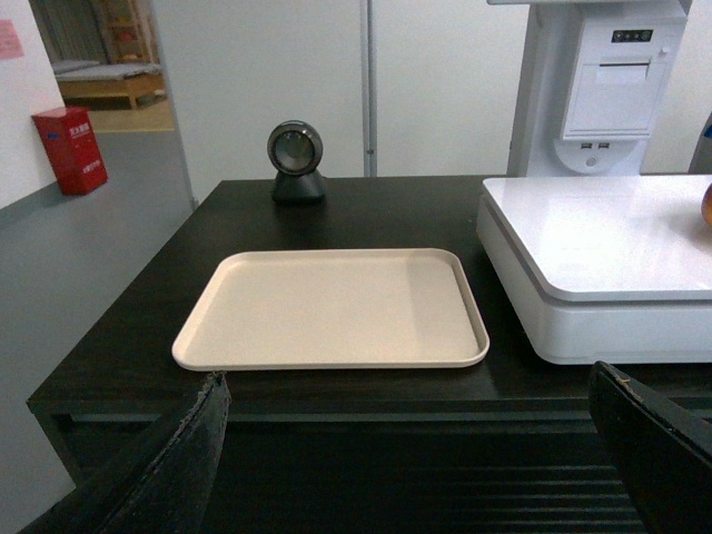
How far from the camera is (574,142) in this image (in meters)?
0.63

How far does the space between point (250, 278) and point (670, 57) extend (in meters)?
0.60

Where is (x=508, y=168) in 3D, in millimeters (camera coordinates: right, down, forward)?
(234, -179, 738)

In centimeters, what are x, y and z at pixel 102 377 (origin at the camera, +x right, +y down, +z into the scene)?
(-24.7, 9.5, 41.3)

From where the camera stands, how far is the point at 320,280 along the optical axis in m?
0.55

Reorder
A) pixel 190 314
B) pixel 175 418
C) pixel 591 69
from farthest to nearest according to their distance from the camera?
pixel 591 69 → pixel 190 314 → pixel 175 418

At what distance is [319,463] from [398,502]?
0.293 ft

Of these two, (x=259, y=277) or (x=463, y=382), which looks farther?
(x=259, y=277)

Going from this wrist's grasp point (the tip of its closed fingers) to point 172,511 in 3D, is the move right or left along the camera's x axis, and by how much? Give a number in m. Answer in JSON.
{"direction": "left", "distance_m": 0.043}

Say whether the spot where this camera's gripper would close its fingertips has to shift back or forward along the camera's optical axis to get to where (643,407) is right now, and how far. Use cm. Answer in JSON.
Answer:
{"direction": "back", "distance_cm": 1.8}

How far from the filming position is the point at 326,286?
1.777 feet

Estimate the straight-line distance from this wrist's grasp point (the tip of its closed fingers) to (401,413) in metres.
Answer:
0.30

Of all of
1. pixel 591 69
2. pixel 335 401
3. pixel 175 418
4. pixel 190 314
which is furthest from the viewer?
pixel 591 69

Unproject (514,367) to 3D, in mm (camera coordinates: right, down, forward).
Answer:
(135, 84, 409)

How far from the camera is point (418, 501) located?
0.43 meters

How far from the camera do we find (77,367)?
1.392 ft

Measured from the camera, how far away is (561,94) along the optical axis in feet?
1.97

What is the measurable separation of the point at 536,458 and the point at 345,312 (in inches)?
9.30

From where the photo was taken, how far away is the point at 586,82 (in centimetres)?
57.2

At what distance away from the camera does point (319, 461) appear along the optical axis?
407 mm

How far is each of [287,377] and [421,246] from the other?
0.959 ft

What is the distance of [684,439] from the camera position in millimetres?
73

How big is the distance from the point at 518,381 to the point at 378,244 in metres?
0.30

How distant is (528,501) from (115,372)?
0.41m

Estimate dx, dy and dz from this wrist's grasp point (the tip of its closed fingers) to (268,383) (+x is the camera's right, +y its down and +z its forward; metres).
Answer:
(-0.098, 0.075, 0.304)

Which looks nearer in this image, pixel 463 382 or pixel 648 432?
pixel 648 432

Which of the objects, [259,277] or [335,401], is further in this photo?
[259,277]
